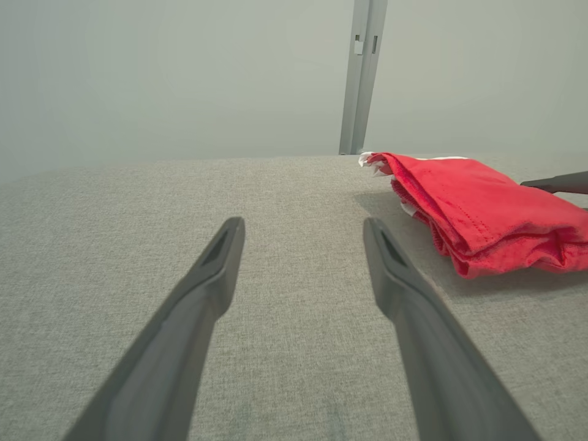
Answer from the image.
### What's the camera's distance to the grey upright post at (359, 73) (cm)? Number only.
65.4

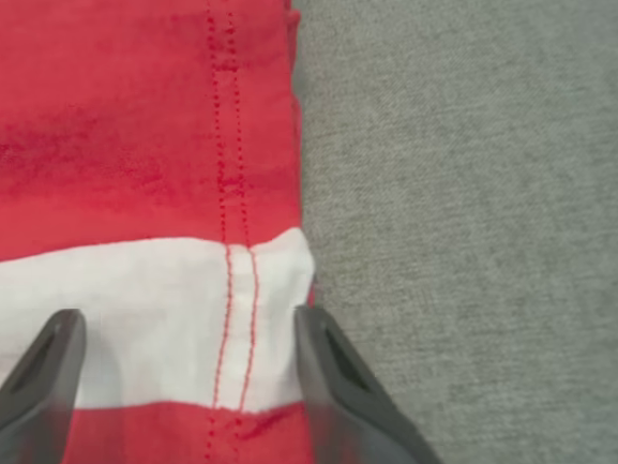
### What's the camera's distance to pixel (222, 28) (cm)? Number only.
13.6

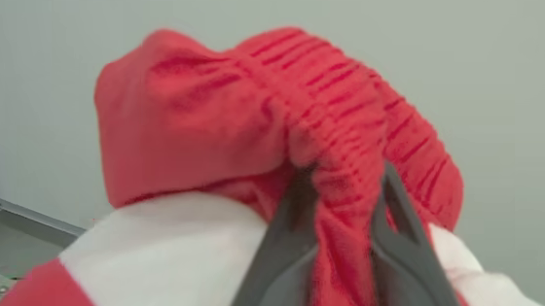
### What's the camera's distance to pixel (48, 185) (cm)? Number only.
82.0

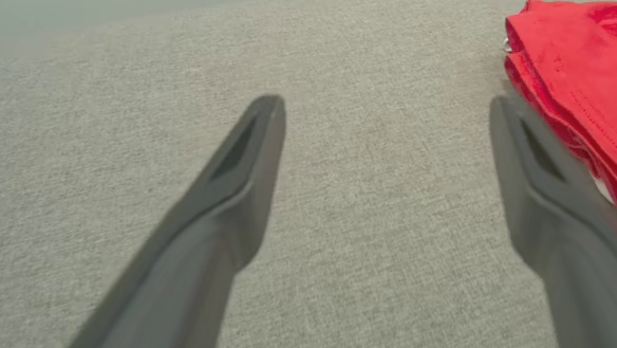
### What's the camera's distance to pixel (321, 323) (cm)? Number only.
19.5

